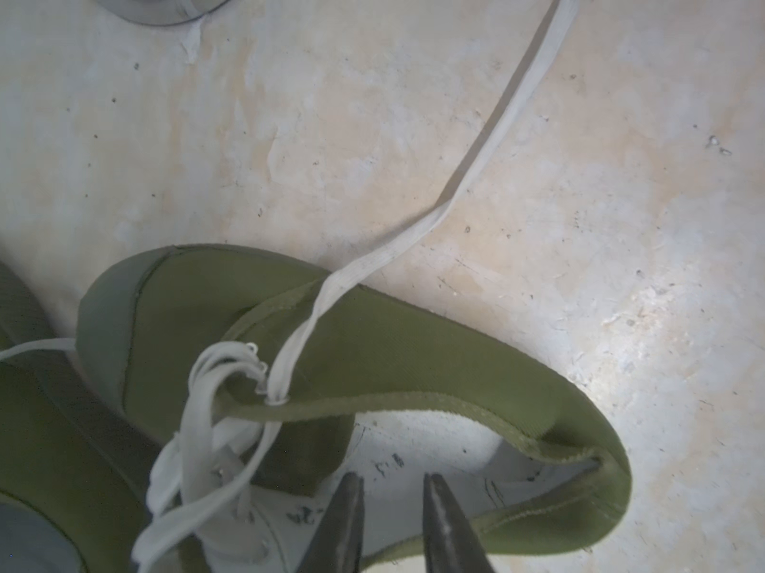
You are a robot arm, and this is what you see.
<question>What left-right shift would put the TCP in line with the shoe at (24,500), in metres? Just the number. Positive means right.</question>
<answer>-0.164</answer>
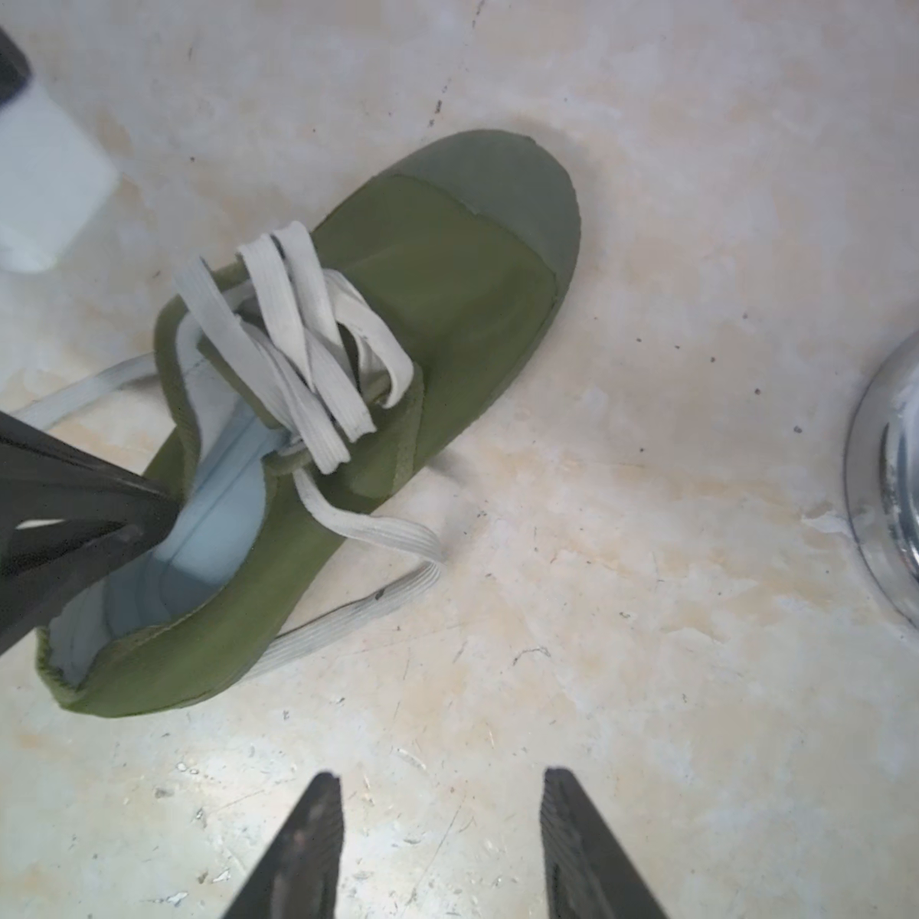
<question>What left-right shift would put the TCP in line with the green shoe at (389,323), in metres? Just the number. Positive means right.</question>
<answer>-0.021</answer>
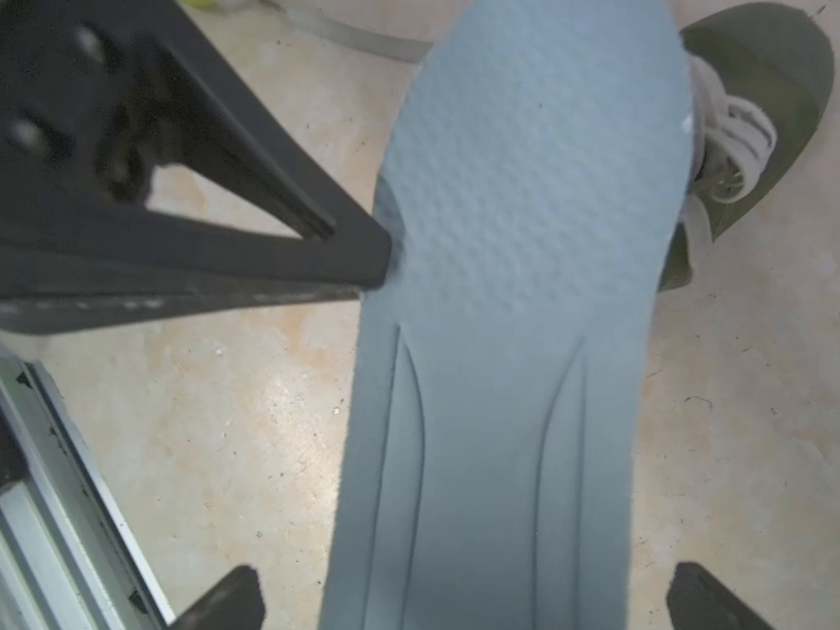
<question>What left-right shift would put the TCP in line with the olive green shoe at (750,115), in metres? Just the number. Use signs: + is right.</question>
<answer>0.121</answer>
